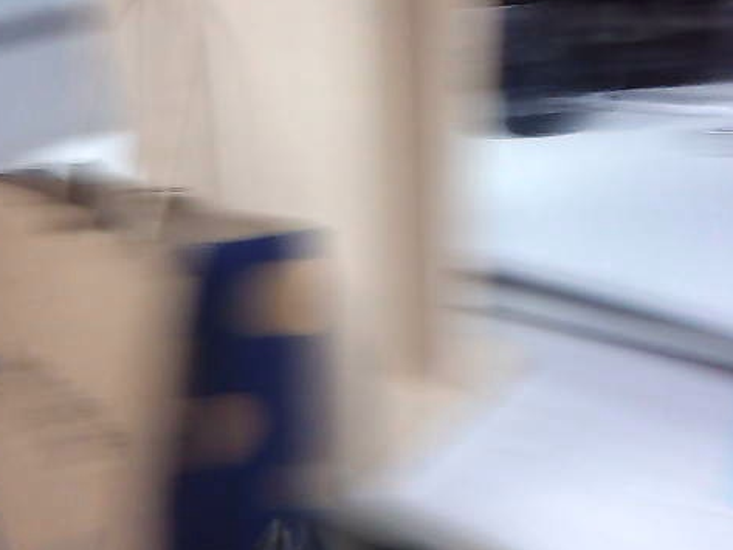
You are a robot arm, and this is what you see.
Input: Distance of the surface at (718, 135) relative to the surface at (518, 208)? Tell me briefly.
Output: Approximately 0.196 m.
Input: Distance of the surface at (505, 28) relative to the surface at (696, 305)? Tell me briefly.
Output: Approximately 0.303 m.
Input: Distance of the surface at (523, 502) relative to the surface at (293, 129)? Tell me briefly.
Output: Approximately 0.197 m.
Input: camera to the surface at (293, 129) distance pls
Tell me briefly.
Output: Estimated at 0.285 m.
